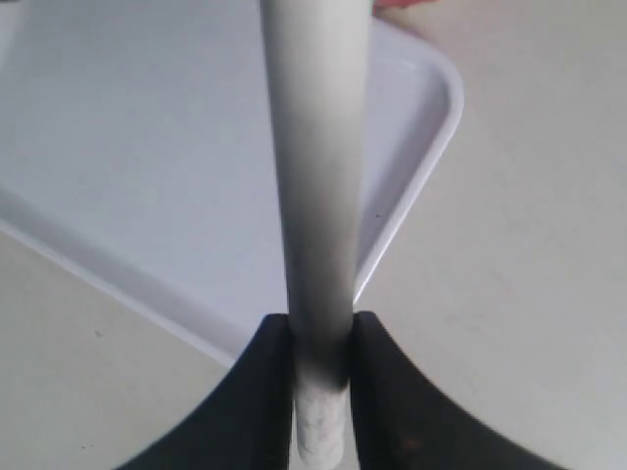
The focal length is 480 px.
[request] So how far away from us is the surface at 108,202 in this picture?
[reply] 10.7 inches
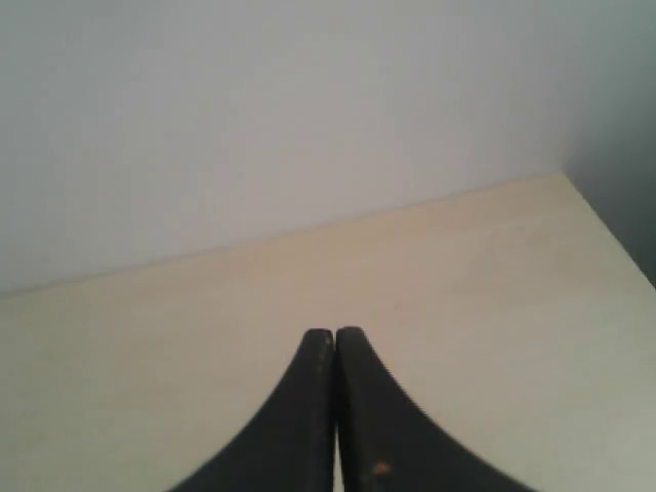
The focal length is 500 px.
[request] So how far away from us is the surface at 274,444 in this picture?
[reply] 2.8 inches
